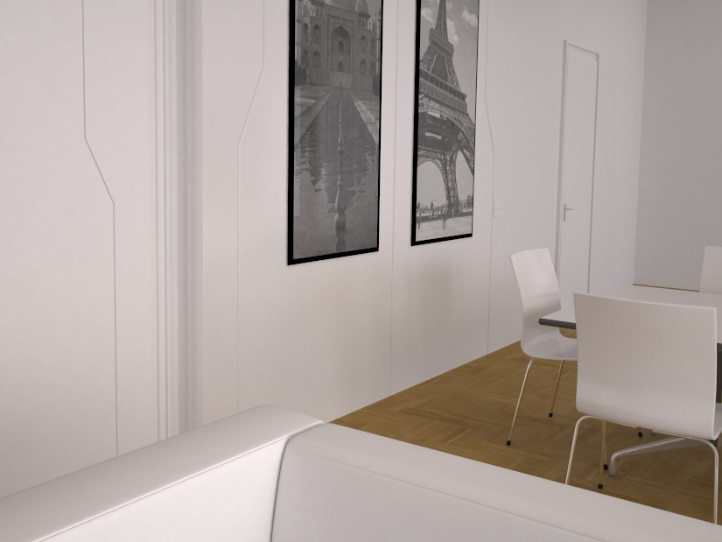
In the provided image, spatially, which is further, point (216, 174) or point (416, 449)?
point (216, 174)

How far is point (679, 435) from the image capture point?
2.83 m

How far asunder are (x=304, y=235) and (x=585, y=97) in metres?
4.42

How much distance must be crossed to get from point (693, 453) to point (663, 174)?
18.3ft

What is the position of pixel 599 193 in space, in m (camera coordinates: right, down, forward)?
(2.40, -0.79, 7.89)

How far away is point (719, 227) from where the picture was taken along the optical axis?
851cm

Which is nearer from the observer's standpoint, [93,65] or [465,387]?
[93,65]

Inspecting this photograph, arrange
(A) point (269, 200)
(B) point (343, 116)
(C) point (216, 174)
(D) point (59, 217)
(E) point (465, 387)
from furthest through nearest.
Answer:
(E) point (465, 387) > (B) point (343, 116) > (A) point (269, 200) > (C) point (216, 174) > (D) point (59, 217)

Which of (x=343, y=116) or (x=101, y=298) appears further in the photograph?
(x=343, y=116)

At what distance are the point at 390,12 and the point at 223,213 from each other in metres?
1.68

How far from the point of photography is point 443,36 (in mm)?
4732

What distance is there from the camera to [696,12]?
839cm

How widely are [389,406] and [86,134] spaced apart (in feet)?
7.67

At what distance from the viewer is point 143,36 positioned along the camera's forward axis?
10.2 feet

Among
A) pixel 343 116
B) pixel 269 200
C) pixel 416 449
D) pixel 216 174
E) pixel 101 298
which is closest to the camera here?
pixel 416 449

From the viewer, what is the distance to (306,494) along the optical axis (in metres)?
1.48

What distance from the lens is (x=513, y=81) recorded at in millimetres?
5643

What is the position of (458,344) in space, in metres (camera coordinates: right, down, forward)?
(0.65, 0.49, 5.30)

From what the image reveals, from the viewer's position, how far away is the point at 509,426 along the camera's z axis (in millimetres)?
4173

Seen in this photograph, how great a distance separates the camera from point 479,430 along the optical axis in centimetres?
411

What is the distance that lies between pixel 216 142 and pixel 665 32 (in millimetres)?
6940

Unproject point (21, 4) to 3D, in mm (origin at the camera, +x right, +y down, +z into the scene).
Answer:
(-1208, -946, 2671)

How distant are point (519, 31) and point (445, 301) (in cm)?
212
